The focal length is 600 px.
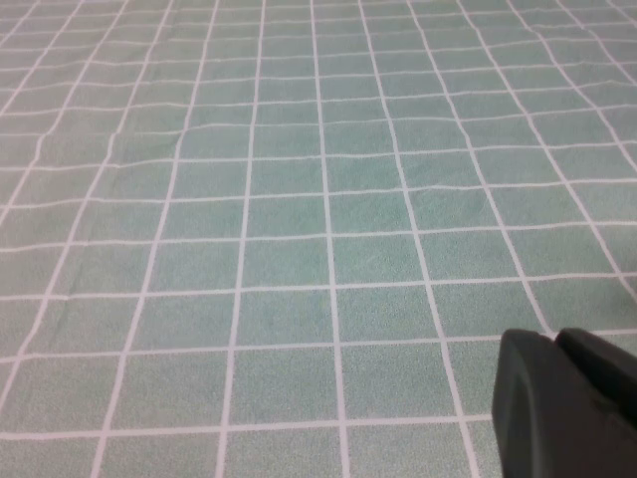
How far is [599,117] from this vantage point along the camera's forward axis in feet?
1.360

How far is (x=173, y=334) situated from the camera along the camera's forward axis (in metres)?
0.283

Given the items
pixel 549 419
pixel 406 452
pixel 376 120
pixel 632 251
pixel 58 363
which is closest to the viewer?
pixel 549 419

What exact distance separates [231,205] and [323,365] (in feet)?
0.429

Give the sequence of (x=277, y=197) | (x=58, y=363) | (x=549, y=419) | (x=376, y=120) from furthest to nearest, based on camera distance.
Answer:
(x=376, y=120) > (x=277, y=197) > (x=58, y=363) > (x=549, y=419)

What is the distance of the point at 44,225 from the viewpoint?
348mm

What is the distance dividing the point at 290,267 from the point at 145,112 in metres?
0.204

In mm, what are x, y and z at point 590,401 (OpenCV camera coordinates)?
(39, 22, 86)

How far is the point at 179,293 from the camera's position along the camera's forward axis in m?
0.303

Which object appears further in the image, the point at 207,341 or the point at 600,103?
the point at 600,103

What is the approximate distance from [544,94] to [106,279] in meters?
0.331

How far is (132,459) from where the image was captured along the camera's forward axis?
23.5 centimetres

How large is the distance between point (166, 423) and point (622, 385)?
0.644 feet

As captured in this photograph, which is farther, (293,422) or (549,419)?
(293,422)

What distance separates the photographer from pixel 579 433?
7.9cm

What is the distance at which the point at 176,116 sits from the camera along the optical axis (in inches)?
17.27

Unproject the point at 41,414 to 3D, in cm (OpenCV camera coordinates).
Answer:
(-11.4, 7.0, 25.3)

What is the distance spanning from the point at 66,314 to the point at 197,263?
68 millimetres

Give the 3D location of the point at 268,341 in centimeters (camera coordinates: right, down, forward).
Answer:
(-2.1, 4.3, 27.7)

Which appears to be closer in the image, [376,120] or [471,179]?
[471,179]

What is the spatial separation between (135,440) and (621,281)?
236 mm

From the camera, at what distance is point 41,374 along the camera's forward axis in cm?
26.8

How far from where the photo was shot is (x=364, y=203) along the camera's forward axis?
35.3cm
